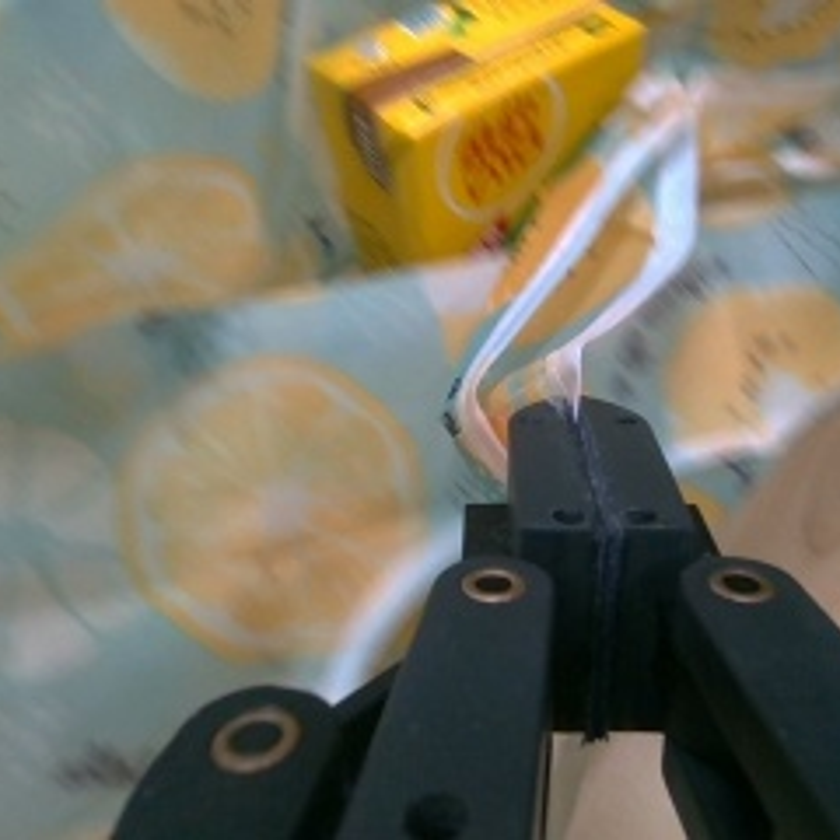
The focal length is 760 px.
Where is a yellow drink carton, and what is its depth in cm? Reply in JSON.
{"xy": [463, 96], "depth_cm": 15.2}
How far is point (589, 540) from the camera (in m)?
0.078
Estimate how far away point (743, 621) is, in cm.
6.6
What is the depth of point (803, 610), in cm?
6.7
